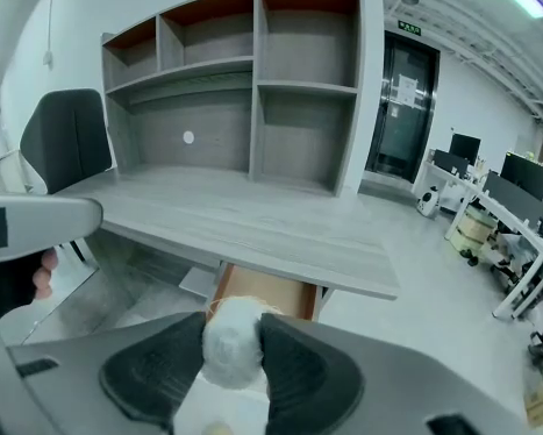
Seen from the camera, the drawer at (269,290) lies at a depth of 0.354 meters.
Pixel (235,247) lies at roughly 0.265 meters from the camera.
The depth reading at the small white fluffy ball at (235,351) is 0.079 meters.
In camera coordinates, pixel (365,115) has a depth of 0.483 meters.
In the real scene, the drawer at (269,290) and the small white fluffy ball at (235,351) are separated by 0.287 meters, point to point.
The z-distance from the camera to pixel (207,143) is 0.618 meters.
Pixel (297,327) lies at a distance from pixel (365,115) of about 0.612 meters.
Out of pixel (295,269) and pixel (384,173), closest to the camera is pixel (295,269).
